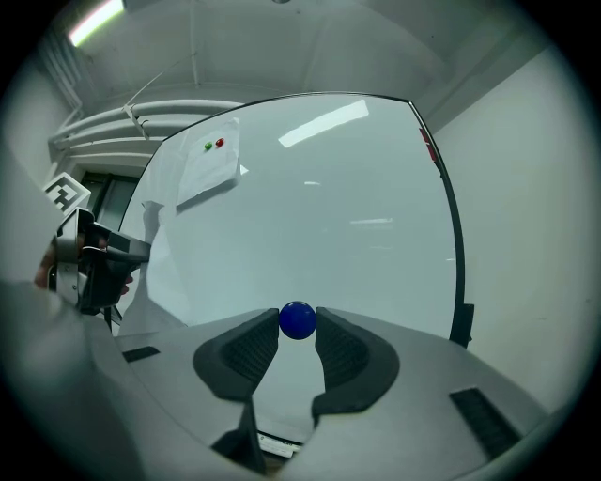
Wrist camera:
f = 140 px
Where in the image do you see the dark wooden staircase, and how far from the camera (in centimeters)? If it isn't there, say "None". None
How far into the scene is the small blue magnet, counting from the camera? (in centimeters)
If it isn't there, say "None". 9.8
